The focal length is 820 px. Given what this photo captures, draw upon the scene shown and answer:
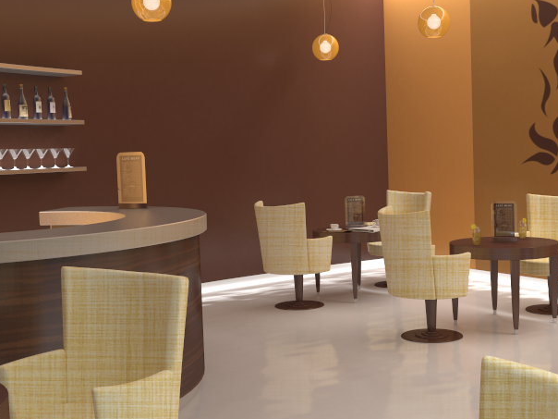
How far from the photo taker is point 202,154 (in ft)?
29.1

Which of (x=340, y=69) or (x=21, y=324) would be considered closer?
(x=21, y=324)

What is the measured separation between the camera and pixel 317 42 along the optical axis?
29.6 feet

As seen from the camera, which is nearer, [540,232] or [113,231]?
[113,231]

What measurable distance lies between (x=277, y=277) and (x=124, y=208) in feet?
12.7

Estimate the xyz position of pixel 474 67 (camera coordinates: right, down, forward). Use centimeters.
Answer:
(215, -157, 898)

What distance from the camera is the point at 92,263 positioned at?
4125mm

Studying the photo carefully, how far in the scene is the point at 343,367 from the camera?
18.3ft

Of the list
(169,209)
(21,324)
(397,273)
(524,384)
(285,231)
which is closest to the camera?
(524,384)

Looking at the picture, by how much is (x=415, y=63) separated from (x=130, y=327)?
713 centimetres

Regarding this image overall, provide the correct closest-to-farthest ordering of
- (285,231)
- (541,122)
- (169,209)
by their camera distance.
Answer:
(169,209), (285,231), (541,122)

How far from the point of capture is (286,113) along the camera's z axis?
31.3 ft

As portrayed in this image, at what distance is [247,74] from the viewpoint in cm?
920

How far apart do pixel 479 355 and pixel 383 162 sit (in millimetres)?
4874

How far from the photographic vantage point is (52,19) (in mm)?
7458

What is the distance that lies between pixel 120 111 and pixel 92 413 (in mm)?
5243

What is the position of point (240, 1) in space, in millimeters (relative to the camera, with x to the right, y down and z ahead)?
(-426, -2316, 9115)

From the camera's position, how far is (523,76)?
839 centimetres

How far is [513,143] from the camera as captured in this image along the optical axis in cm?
857

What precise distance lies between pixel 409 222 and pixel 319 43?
3595mm

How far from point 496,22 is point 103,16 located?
13.4 ft

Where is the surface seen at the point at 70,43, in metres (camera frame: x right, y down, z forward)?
(-1.94, -1.54, 7.63)

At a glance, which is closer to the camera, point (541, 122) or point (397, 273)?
point (397, 273)
